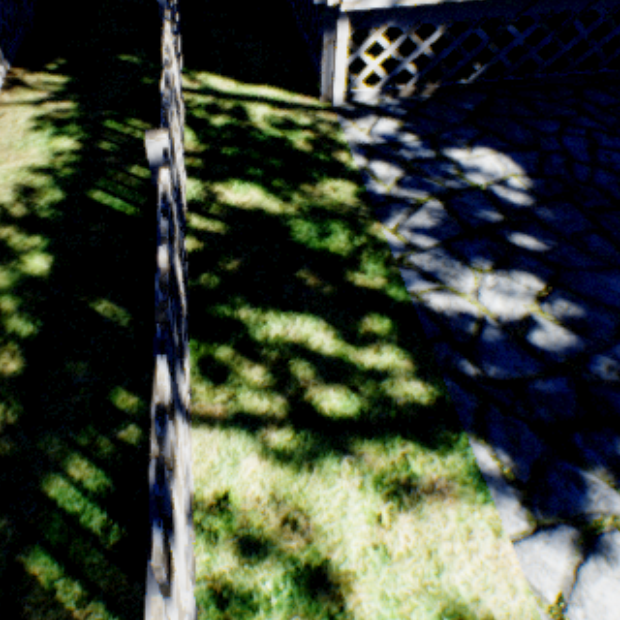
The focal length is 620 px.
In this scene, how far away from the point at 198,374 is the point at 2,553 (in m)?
1.35

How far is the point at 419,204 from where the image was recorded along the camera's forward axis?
4.91 metres

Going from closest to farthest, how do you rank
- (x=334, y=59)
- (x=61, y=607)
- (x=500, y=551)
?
(x=61, y=607)
(x=500, y=551)
(x=334, y=59)

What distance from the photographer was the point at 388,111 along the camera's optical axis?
19.2ft

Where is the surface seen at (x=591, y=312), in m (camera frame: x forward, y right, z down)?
(4.24, 1.71, -0.03)

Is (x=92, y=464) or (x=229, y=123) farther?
(x=229, y=123)

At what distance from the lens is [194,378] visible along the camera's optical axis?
12.2ft

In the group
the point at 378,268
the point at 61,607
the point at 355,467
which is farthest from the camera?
the point at 378,268

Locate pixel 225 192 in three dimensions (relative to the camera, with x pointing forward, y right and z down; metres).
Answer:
(4.94, -0.70, -0.97)

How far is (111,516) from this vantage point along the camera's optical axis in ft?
10.4

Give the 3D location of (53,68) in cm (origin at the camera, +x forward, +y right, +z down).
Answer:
(639, -291, -274)

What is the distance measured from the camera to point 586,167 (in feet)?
17.4

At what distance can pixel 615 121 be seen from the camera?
5811 mm

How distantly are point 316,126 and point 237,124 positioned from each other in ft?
2.45

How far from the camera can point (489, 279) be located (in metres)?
4.39

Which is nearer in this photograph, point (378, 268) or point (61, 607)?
point (61, 607)

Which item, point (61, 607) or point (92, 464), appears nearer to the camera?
point (61, 607)

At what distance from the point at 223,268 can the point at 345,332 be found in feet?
3.21

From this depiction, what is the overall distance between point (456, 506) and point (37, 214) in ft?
11.7

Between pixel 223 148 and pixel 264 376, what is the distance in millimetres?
2495

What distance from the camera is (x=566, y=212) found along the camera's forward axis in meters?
4.91

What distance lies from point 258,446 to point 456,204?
2.54 meters

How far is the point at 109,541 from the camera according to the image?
3.08m
